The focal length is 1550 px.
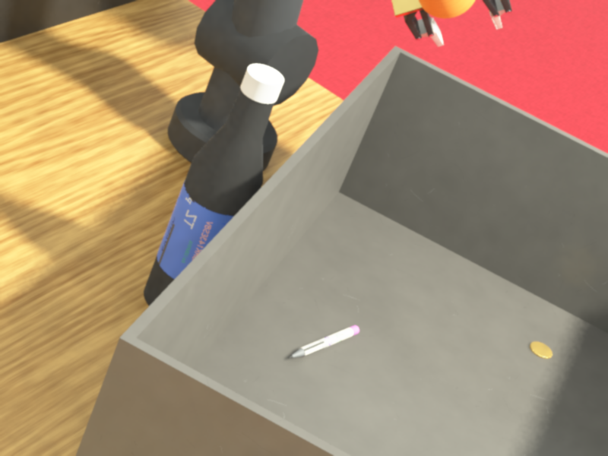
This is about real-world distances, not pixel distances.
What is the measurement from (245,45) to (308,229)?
185mm

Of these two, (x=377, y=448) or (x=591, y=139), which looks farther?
(x=591, y=139)

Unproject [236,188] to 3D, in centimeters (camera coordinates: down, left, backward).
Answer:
(-3.1, 5.3, -123.3)

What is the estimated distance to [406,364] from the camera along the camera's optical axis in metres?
1.365

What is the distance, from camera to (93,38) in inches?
65.18

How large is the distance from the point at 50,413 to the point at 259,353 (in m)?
0.213

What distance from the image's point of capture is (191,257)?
1.267m

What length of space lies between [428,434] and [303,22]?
2627mm

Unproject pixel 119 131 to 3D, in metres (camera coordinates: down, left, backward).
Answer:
(-0.095, 0.180, -1.520)

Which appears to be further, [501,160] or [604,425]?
[501,160]

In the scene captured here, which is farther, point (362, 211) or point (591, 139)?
point (591, 139)

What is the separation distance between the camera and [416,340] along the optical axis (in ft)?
4.597

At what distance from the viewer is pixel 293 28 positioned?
146.4 cm

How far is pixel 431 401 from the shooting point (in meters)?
1.333

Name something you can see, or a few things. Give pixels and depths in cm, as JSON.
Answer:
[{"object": "coin", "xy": [540, 349], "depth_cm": 145.7}, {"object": "pen", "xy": [326, 342], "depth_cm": 133.7}]

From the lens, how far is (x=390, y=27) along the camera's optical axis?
13.086 ft

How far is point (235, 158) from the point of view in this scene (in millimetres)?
1226

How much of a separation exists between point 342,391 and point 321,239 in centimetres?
22.1
